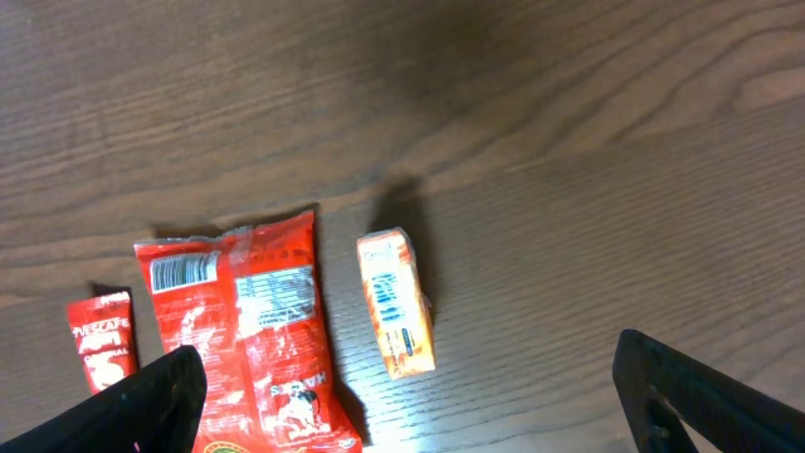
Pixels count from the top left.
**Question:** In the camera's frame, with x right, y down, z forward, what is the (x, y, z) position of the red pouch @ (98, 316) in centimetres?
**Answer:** (-19.2, 5.9, 25.8)

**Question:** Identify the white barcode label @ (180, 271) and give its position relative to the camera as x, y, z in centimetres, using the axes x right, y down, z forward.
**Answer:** (-12.6, 2.7, 23.5)

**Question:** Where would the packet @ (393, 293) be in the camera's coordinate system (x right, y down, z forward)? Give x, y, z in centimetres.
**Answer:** (-0.3, 3.5, 20.8)

